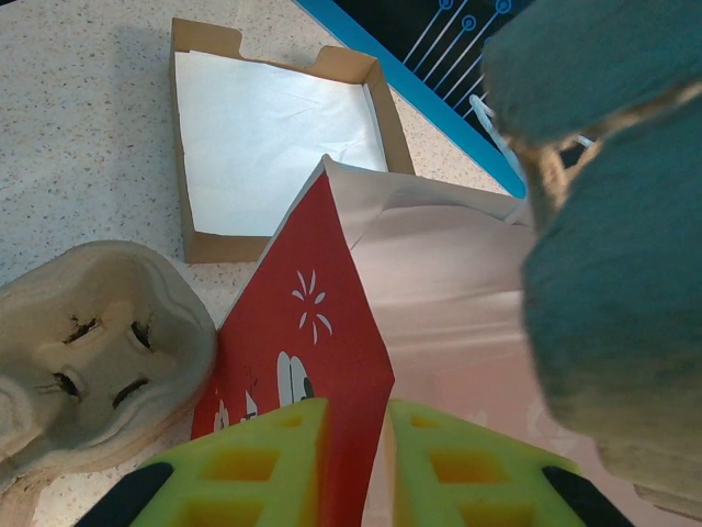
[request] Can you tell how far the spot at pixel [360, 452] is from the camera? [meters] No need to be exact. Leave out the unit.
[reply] 0.09
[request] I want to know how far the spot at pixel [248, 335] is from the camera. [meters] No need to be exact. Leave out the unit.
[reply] 0.17
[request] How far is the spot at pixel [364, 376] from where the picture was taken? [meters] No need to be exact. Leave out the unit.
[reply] 0.09
